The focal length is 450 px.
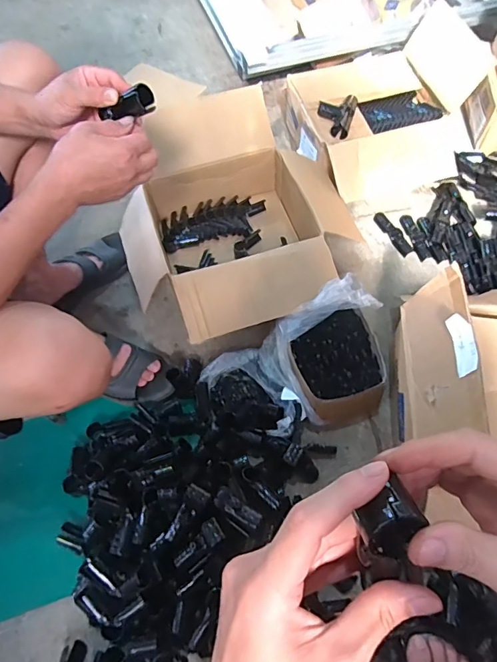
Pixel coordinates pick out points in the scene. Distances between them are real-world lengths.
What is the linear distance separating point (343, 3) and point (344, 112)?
1.731ft

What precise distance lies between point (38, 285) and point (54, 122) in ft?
1.241

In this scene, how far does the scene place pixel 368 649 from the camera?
8.74 inches

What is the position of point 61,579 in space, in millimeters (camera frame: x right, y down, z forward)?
(-301, 400, 728)

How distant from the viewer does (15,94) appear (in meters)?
0.620

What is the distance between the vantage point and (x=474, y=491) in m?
0.275

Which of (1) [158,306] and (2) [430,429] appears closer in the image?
(2) [430,429]

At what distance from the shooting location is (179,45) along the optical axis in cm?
148.4

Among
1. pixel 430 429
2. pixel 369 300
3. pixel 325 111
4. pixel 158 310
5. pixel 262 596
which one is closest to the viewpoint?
pixel 262 596

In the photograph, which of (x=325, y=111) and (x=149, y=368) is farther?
(x=325, y=111)

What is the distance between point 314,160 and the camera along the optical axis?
1066 mm

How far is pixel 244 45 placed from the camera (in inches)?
50.34

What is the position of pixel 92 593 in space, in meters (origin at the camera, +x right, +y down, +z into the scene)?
(-0.221, 0.372, 0.642)

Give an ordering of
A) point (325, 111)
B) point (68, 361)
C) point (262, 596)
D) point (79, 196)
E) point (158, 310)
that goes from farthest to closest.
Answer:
point (325, 111), point (158, 310), point (79, 196), point (68, 361), point (262, 596)

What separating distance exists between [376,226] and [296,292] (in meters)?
0.345

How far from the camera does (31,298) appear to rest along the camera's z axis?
2.923 ft

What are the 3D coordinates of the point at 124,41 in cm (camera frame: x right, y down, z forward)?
(-41.4, -96.5, 150.7)

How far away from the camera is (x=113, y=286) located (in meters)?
1.006

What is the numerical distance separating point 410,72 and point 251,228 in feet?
1.920

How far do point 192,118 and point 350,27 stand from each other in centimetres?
69.6

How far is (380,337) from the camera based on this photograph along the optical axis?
93.4cm

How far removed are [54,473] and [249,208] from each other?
2.298ft
